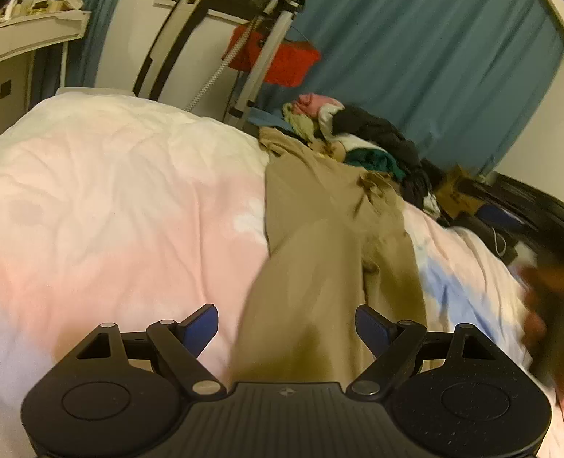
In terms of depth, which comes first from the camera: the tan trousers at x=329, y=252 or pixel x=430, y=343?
Pixel x=430, y=343.

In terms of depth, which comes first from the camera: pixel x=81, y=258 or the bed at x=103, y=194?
Pixel x=81, y=258.

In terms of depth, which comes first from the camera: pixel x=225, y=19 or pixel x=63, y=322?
Pixel x=63, y=322.

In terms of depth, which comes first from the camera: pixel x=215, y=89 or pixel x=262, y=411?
Pixel x=262, y=411.

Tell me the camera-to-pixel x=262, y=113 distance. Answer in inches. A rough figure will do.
~45 in.

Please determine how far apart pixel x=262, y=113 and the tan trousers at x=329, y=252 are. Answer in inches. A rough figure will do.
~41 in.

